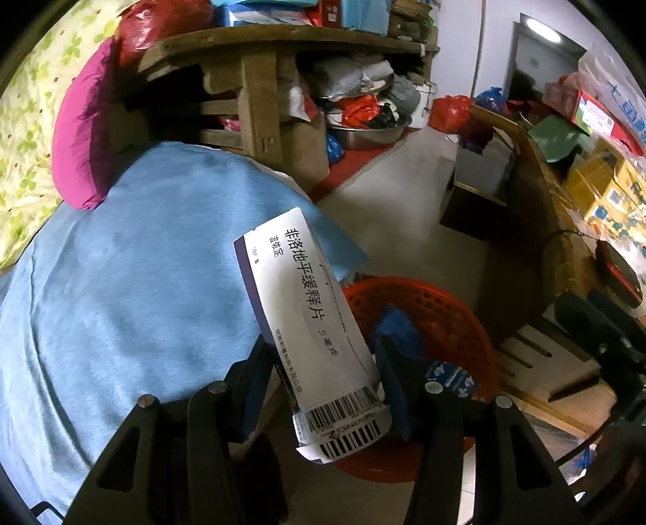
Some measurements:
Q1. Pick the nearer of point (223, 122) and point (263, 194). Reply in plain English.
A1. Of point (223, 122) and point (263, 194), the lower depth value goes to point (263, 194).

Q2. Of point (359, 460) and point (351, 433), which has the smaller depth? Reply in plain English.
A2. Between point (359, 460) and point (351, 433), the one more in the foreground is point (351, 433).

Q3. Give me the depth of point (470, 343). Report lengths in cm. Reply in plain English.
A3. Seen from the camera, point (470, 343) lies at a depth of 26.5 cm.

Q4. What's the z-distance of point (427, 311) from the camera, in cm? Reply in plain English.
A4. The z-distance from the camera to point (427, 311) is 31.0 cm.

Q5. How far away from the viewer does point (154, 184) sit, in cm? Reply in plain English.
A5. In this image, the depth of point (154, 184) is roughly 33.7 cm.

